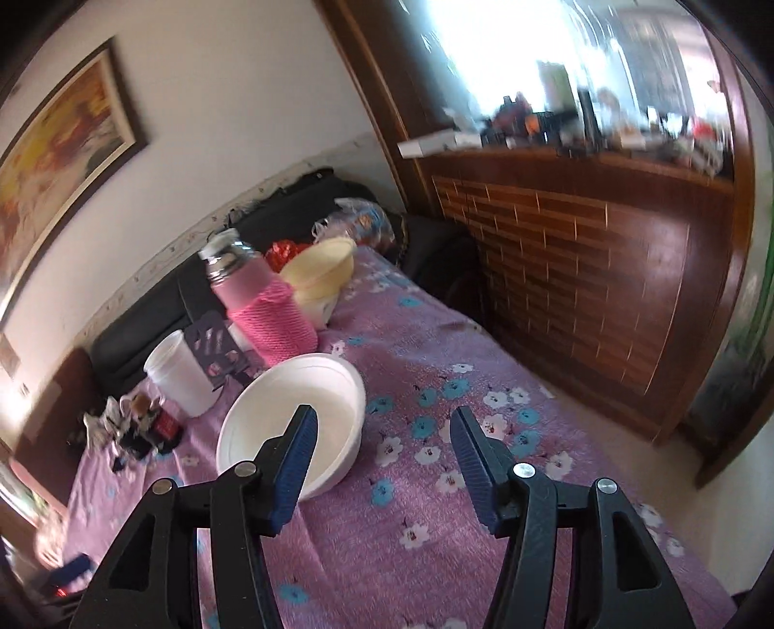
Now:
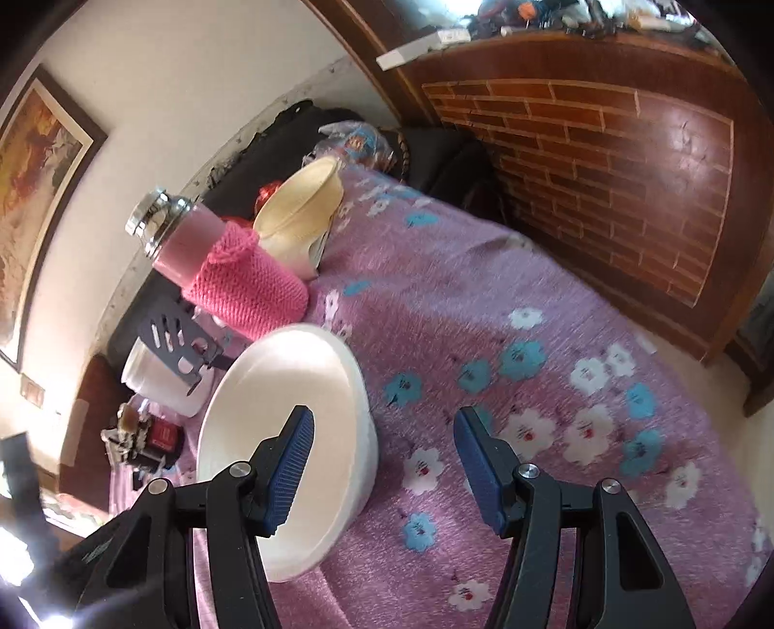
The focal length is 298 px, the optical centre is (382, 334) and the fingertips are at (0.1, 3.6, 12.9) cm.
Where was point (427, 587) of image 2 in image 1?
[384, 532]
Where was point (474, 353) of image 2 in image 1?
[428, 384]
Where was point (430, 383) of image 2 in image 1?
[399, 401]
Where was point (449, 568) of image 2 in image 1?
[400, 517]
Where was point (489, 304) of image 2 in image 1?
[443, 359]
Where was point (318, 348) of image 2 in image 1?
[333, 369]
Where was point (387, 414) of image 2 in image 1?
[370, 418]
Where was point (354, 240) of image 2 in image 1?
[358, 308]
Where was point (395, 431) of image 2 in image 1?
[373, 427]
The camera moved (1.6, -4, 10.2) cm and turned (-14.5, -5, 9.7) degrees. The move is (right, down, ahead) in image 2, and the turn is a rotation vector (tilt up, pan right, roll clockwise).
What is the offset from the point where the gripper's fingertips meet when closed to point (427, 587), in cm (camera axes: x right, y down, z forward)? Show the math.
In image 1: (384, 532)
Lens distortion: too large to triangulate
Estimated depth: about 11.1 cm
Right of the camera: about 2.4 cm
Down from the camera: about 13.1 cm
From the fingertips = (right, down, depth) - fingertips = (2.4, 13.1, 11.1) - (0.1, 3.6, 12.9) = (2.3, 9.5, -1.8) cm
If I closed now, would that point be between the fingertips? no
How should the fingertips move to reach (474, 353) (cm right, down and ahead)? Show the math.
In image 1: (428, 384)
Lens distortion: small
Corrected for the turn = (428, 384) rotated by (14.5, 5, -9.7) degrees = (456, 298)
Parallax in y = 298 - 353 = -55 px
Pixels from centre = 298 - 334 = -36 px
Depth = (focal length * move down - pixels from centre * move ahead) / parallax = (298 * (-4) - (-36) * 10.2) / (-55) = (-1192 - (-367.2)) / (-55) = -824.8 / (-55) = 15.0 cm
Right of the camera: about 4.8 cm
Down from the camera: about 1.0 cm
From the fingertips = (right, down, depth) - fingertips = (4.8, 1.0, 15.0) - (0.1, 3.6, 12.9) = (4.7, -2.6, 2.1) cm
If I closed now, would that point be between the fingertips? no
